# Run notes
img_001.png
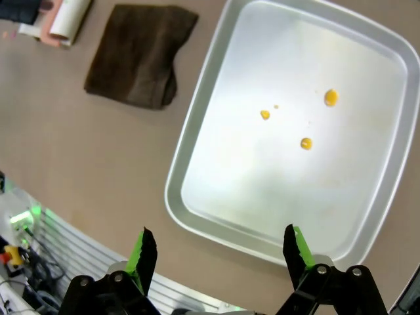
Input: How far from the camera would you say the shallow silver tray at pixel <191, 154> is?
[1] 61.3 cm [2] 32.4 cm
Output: [2] 32.4 cm
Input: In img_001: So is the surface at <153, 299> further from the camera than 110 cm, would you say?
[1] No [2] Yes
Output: [1] No
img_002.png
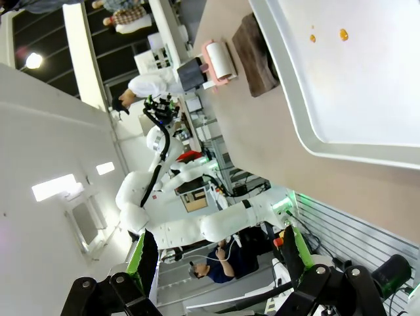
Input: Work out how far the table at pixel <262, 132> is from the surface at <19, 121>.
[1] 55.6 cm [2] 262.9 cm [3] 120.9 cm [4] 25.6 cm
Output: [2] 262.9 cm
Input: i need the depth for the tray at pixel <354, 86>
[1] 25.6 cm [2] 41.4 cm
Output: [1] 25.6 cm
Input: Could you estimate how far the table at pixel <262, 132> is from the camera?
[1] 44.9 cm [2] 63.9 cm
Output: [2] 63.9 cm
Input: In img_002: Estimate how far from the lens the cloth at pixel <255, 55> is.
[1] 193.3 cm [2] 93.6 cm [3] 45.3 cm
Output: [3] 45.3 cm
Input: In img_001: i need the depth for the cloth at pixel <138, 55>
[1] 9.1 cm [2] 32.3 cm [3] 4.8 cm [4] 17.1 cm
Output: [2] 32.3 cm
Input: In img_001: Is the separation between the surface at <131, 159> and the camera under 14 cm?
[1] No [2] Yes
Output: [1] No
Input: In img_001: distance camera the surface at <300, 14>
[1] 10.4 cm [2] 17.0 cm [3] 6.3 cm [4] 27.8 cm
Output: [4] 27.8 cm
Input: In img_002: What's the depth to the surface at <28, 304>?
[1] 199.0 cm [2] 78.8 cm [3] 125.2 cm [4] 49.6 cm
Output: [3] 125.2 cm
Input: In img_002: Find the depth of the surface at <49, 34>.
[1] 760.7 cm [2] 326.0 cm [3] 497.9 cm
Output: [3] 497.9 cm
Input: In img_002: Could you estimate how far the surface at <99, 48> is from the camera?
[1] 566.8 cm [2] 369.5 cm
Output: [1] 566.8 cm
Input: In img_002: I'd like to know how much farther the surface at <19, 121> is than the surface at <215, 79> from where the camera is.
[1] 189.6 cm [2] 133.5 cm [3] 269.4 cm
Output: [2] 133.5 cm
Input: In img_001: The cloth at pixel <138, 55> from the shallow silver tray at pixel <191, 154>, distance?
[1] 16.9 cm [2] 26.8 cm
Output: [1] 16.9 cm
